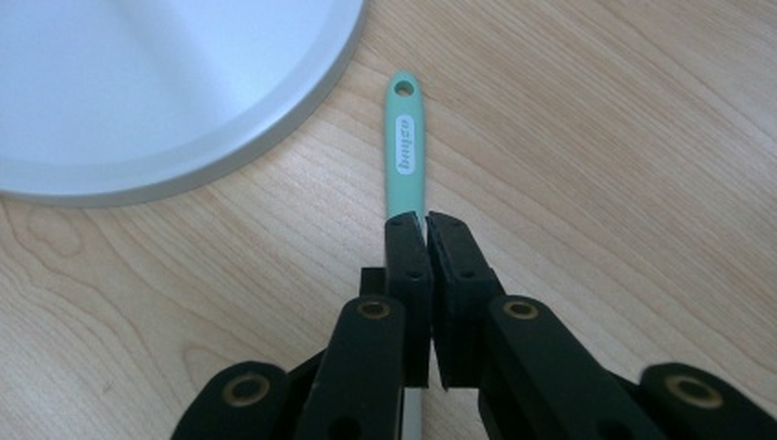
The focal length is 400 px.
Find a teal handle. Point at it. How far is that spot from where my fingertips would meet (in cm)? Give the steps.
Where the fingertips would meet: pixel (418, 250), depth: about 11.2 cm
Teal handle: pixel (404, 123), depth: about 15.2 cm
Forward = object depth - fingertip depth = 15.2 - 11.2 = 4.0 cm
Right of the fingertips: about -0.2 cm
Down from the fingertips: about -4.5 cm
Straight-line distance = sqrt(forward^2 + right^2 + down^2) = sqrt(4.0^2 + (-0.2)^2 + (-4.5)^2) = 6.0 cm
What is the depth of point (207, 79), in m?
0.151
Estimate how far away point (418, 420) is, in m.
0.131
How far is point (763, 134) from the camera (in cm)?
16.2
